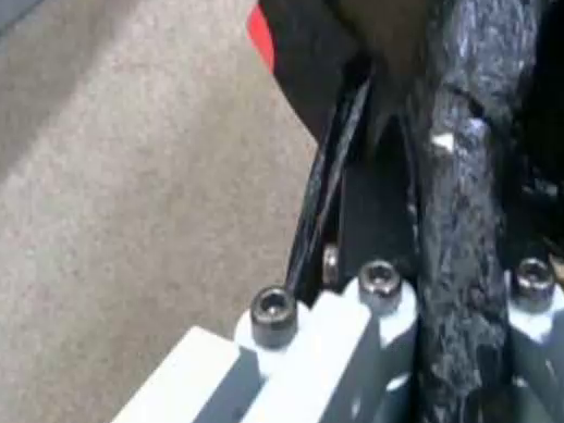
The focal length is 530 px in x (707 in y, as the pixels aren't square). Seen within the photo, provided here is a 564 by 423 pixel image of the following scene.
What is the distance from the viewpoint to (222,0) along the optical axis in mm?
533

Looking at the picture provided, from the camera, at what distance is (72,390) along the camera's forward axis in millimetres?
417

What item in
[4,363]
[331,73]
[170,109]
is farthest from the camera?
[170,109]

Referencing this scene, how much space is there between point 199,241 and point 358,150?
32.2cm

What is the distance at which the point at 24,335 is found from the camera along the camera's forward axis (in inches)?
17.02

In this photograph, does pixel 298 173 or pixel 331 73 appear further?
pixel 298 173

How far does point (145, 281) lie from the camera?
1.443 ft

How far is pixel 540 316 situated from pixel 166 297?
1.231 feet

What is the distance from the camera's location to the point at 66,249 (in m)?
0.453

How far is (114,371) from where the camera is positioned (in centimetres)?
41.9

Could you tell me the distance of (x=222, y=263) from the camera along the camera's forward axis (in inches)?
17.35

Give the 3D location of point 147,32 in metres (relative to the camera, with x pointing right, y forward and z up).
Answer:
(-0.125, 0.523, 0.129)

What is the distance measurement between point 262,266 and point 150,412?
36.6cm

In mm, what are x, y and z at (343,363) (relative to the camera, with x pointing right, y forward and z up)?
(9, 75, -16)

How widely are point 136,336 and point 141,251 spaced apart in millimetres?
51

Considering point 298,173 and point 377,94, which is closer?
point 377,94

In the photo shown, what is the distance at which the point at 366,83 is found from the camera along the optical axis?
0.466 ft

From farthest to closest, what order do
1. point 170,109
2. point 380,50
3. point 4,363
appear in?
1. point 170,109
2. point 4,363
3. point 380,50

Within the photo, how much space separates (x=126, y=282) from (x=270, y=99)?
0.549 feet

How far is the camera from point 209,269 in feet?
1.443

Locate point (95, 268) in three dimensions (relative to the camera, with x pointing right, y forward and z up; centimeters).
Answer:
(-14.2, 44.6, -3.1)

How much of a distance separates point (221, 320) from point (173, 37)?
216 mm
